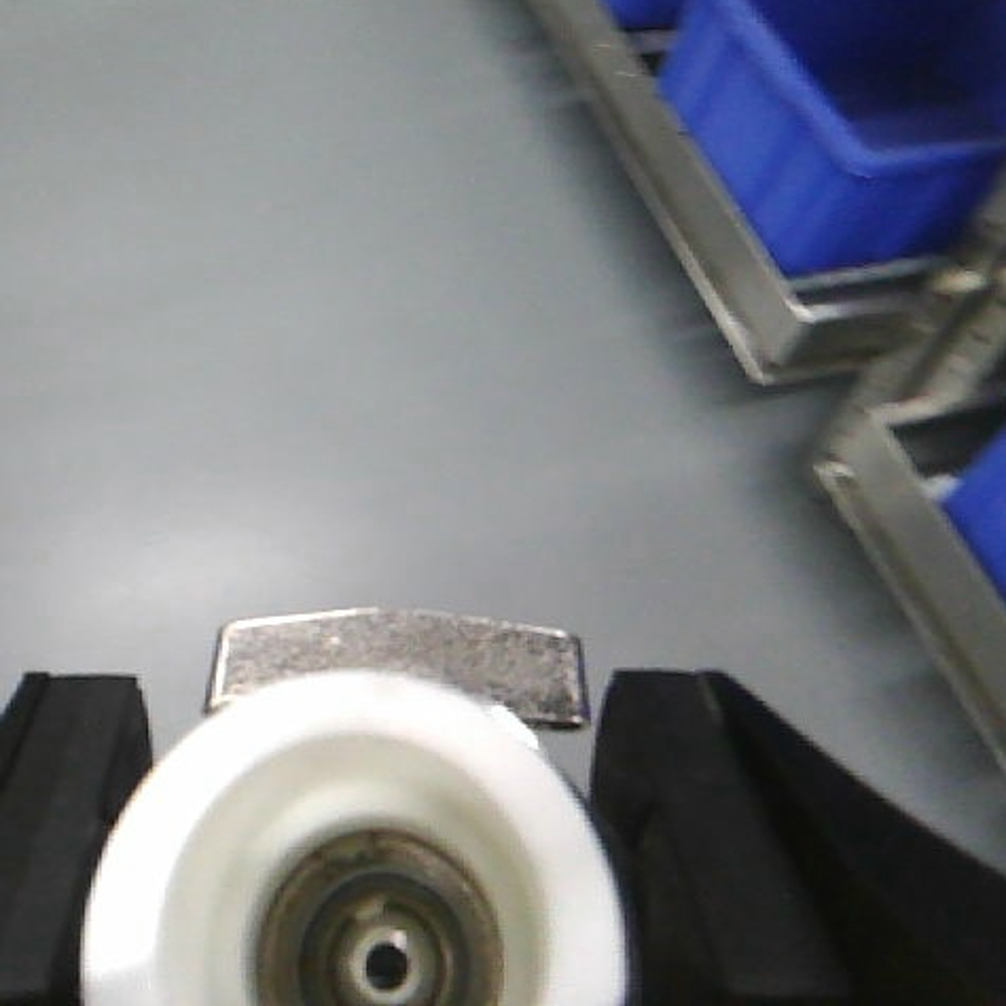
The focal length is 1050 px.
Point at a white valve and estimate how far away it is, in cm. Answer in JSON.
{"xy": [350, 837], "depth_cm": 11.2}
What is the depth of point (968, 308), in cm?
102.6
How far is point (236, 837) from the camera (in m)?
0.105
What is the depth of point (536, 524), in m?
1.341
